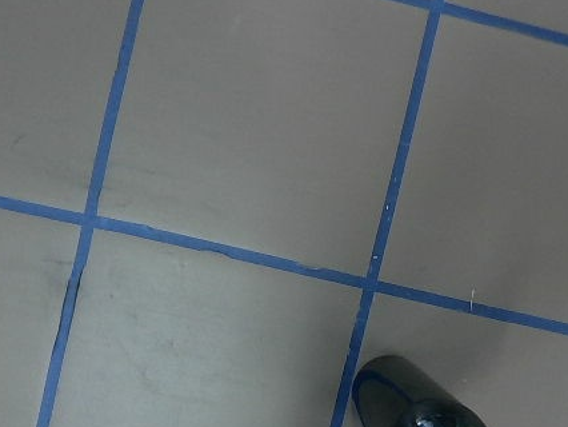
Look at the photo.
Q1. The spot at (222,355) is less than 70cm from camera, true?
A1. yes

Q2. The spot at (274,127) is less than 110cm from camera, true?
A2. yes

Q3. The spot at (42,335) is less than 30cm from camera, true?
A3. no

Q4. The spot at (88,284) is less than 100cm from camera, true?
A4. yes

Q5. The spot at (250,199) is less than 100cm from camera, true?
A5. yes

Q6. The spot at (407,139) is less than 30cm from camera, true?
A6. no

